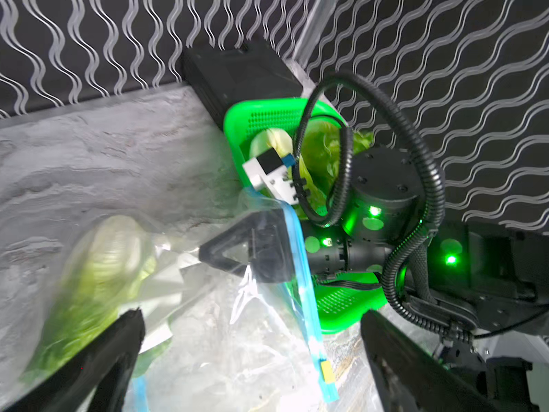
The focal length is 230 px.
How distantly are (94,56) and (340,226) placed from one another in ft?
1.59

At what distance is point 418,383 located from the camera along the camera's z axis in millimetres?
76

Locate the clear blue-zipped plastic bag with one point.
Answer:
[214, 349]

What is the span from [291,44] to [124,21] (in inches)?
18.36

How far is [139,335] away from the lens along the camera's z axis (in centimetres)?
9.1

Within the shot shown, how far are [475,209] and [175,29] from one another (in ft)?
2.49

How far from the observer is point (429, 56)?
20.61 inches

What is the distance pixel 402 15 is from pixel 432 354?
0.66 meters

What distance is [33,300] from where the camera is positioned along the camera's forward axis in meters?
0.27

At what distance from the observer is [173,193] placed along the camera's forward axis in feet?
1.30

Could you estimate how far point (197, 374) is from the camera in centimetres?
31.6

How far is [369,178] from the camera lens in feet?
0.62

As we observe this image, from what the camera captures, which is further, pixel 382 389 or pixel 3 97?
pixel 3 97

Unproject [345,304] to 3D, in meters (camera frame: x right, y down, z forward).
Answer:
(0.100, 0.131, 0.348)

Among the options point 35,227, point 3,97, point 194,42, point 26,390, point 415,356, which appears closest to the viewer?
point 415,356

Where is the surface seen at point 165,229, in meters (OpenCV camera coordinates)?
(-0.181, 0.036, 0.368)

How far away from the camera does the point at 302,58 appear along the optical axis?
733 mm

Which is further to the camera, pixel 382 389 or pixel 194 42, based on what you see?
pixel 194 42
